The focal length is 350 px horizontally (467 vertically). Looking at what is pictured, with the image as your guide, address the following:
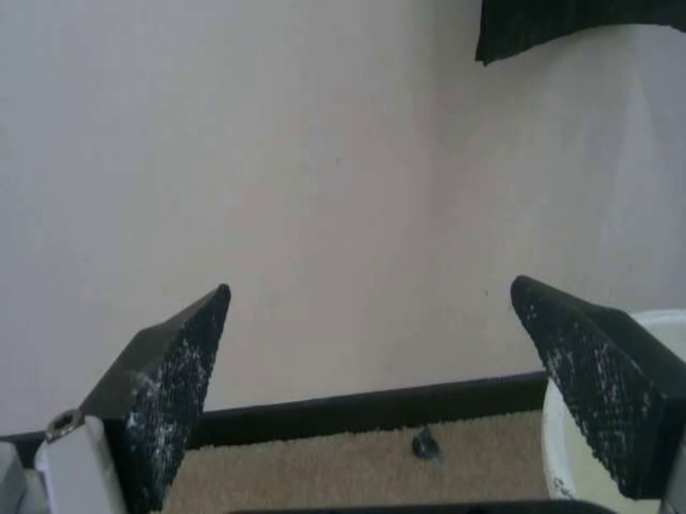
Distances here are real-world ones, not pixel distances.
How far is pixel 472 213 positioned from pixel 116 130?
41.7 centimetres

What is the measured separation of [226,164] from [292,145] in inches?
3.05

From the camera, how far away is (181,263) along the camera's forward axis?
0.444 m

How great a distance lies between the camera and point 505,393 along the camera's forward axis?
21.00 inches

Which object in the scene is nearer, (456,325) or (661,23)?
(661,23)

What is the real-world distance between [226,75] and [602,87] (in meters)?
0.410

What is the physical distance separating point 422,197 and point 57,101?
1.335 feet

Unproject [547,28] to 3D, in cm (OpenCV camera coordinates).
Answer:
(19.8, -16.9, 33.2)

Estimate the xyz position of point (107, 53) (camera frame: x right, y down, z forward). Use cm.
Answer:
(-23.4, -15.8, 34.9)

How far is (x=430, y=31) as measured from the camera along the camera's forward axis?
0.355m

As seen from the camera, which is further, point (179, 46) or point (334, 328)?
point (334, 328)

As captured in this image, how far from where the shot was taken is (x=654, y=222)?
44.6 cm

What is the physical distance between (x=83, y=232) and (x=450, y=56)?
1.478 ft

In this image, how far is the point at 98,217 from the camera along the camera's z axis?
1.362 feet

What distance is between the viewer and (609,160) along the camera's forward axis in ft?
1.369

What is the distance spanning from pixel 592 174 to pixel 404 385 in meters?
0.326

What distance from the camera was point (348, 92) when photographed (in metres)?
0.373

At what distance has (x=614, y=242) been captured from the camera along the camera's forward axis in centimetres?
45.8

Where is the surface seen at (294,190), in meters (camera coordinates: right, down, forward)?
(-0.055, -0.064, 0.414)

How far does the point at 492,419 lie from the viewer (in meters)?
0.541
